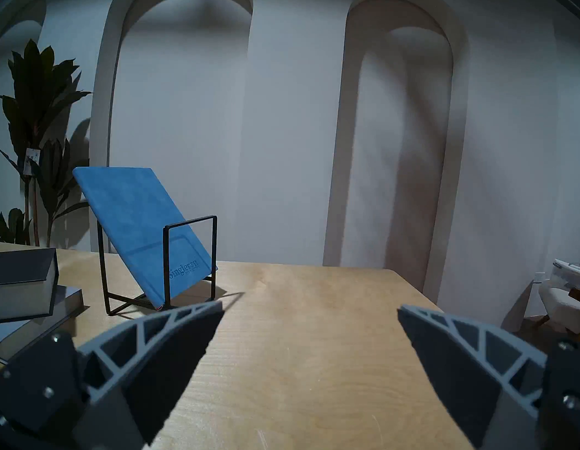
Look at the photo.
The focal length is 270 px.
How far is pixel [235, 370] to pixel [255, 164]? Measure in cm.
Approximately 122.5 centimeters.
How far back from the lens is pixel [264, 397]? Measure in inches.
Roughly 9.7 inches.
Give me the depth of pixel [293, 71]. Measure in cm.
133.6 centimeters.
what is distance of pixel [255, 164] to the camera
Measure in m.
Somewhere near 1.406 meters.
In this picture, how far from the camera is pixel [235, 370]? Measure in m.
0.283 meters from the camera.
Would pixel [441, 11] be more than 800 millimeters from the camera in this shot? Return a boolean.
True
